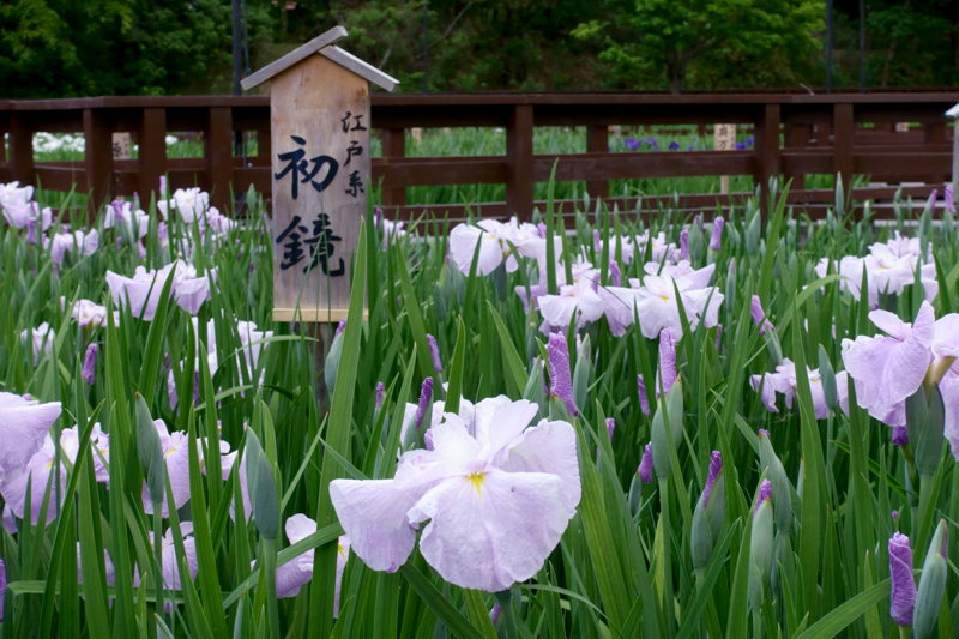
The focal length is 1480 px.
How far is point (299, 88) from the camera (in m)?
2.156
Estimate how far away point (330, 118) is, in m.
2.158
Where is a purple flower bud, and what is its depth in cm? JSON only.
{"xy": [902, 580], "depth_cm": 105.6}
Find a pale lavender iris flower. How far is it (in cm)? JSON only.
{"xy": [471, 501], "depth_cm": 95.9}
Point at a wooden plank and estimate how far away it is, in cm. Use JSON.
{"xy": [325, 182], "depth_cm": 214.6}
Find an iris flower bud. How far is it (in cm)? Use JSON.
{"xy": [761, 546], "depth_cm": 110.2}
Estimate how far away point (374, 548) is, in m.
0.981
